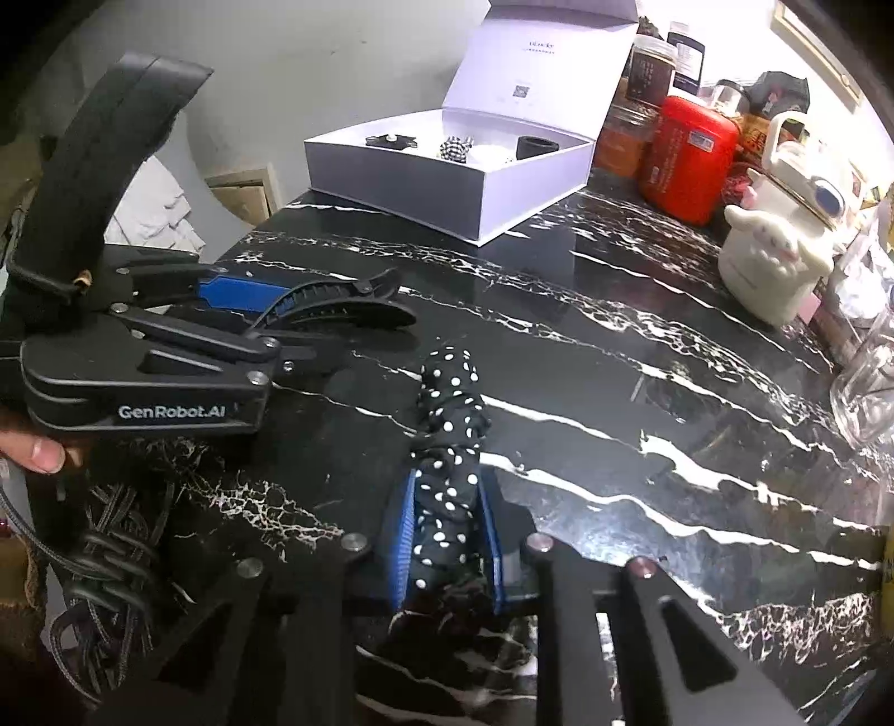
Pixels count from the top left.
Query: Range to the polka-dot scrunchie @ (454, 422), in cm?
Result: 12.4cm
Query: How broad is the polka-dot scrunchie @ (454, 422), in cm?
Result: 2.3cm
